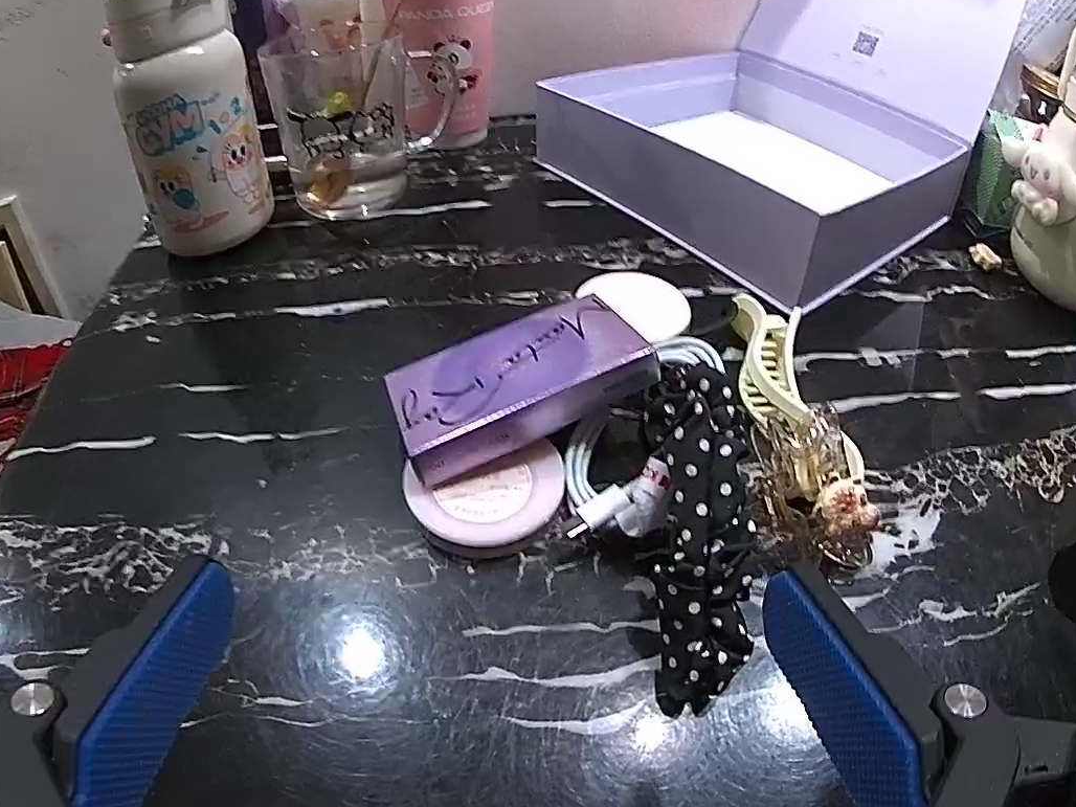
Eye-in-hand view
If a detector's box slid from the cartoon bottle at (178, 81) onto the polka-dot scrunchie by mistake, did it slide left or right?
right
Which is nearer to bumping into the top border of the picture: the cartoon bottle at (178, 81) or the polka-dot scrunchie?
the cartoon bottle
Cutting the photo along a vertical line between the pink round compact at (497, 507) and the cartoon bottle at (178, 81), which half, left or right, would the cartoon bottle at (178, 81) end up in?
left
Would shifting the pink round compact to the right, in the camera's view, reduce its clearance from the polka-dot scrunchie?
yes
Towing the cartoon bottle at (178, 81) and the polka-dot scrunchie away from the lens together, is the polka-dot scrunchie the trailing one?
yes
